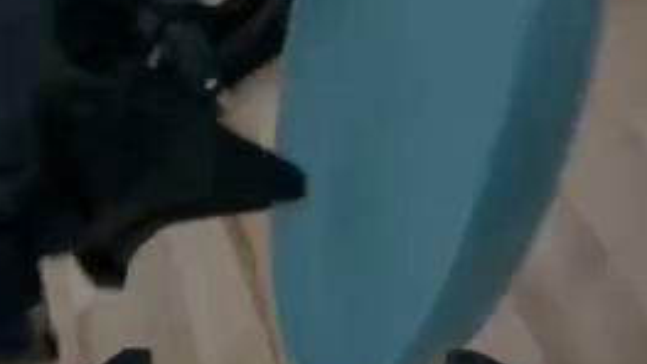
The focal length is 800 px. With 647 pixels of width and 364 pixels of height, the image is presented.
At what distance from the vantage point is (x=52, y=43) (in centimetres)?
22.8

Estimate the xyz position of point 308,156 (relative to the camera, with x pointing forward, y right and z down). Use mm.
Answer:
(295, -6, -9)

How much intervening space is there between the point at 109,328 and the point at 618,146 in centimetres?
35.8

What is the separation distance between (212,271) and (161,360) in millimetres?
71

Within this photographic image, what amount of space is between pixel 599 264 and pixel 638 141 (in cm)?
7.8

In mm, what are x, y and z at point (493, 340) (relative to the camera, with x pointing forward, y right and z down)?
(426, 89, 84)

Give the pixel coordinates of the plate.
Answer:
(448,75)

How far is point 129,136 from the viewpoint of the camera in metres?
0.276

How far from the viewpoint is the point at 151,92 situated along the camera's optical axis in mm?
281

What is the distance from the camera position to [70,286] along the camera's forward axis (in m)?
0.617

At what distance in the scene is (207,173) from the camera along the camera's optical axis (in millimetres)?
291

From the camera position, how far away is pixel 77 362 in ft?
1.833

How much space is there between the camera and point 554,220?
1.478 ft

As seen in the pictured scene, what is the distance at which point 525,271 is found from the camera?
441 mm
